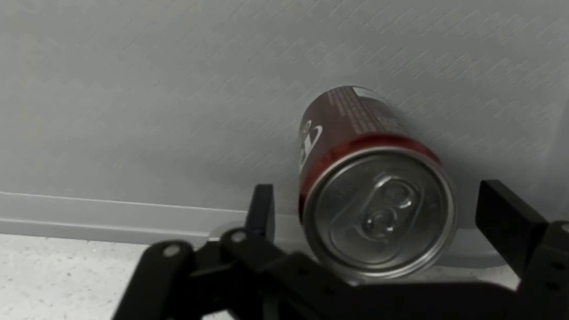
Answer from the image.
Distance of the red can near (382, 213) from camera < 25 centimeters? yes
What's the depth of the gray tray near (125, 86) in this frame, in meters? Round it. roughly 0.22 meters
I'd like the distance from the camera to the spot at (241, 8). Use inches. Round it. roughly 8 inches
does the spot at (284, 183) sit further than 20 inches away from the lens no
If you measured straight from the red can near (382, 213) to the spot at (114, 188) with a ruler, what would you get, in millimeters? roughly 185 millimeters
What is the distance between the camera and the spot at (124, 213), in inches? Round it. roughly 10 inches
